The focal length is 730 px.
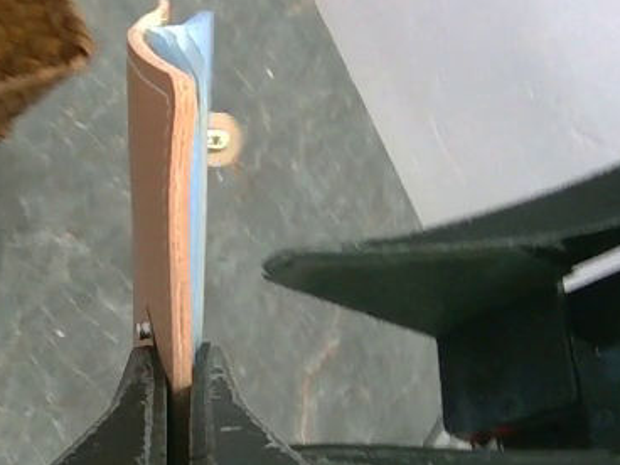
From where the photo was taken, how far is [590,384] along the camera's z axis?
0.22 metres

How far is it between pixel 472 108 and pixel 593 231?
54.1 centimetres

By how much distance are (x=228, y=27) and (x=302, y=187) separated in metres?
0.14

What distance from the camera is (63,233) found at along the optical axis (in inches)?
14.67

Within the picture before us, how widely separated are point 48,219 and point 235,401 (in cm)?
28.8

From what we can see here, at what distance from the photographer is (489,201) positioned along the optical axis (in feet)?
2.49

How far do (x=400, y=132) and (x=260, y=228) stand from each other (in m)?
0.30

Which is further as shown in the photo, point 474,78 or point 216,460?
point 474,78

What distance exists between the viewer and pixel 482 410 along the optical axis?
0.793 ft

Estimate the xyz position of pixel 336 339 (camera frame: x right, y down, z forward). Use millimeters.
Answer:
(18, 81, 556)

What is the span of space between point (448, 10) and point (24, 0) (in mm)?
482

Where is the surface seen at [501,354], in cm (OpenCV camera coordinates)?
(6.0, 4.0, 24.5)

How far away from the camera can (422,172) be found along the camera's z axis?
77.6 cm

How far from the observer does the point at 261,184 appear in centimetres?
54.5

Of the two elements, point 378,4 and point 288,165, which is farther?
point 378,4

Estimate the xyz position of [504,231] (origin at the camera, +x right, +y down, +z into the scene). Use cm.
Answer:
(5.6, 0.0, 22.7)

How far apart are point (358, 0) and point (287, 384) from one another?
43.2 centimetres

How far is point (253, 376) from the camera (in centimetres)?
46.0

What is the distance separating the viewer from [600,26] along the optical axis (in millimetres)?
680

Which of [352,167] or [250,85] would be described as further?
[352,167]

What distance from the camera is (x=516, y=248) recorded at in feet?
0.74

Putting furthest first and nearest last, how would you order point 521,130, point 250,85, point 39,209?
1. point 521,130
2. point 250,85
3. point 39,209

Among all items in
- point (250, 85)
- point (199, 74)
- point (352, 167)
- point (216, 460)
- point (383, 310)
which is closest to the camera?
point (216, 460)
